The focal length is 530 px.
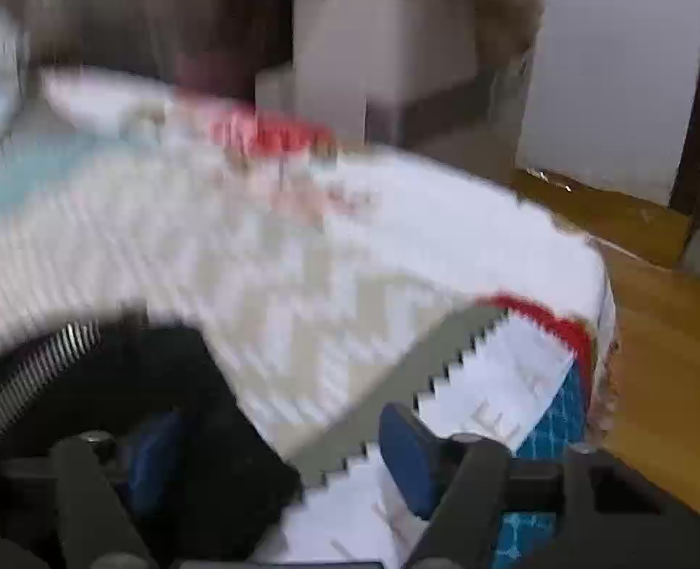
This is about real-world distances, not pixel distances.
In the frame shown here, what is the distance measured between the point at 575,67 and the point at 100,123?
115.8 cm

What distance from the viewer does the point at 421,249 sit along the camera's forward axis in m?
0.275

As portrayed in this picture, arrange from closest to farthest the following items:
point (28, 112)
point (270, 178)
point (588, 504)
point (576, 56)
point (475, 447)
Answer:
point (588, 504) < point (475, 447) < point (270, 178) < point (28, 112) < point (576, 56)

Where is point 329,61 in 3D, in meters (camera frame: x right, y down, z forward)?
(-0.013, -0.180, 0.409)

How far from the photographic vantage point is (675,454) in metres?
0.710

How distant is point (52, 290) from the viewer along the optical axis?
228 mm

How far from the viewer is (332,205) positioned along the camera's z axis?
30.9cm

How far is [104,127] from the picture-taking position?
414 millimetres

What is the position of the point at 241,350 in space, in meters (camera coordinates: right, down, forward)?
(-0.041, 0.025, 0.203)

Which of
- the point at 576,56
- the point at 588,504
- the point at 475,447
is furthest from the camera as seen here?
the point at 576,56

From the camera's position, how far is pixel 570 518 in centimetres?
6.6

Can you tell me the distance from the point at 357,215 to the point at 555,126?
117.9cm

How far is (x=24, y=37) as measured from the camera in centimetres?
58.0

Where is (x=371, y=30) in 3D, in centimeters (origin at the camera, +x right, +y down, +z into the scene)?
(2.1, -19.9, 39.2)

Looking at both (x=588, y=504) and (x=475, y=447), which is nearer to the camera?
(x=588, y=504)

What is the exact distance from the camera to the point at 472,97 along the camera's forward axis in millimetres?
518

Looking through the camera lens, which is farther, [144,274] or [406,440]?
[144,274]

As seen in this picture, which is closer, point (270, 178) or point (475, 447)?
point (475, 447)

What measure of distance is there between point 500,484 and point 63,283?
0.732ft

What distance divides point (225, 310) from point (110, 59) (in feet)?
1.582

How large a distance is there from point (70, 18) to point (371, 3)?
423 millimetres

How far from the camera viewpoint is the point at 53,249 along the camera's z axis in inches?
9.98

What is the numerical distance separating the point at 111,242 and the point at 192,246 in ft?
0.147
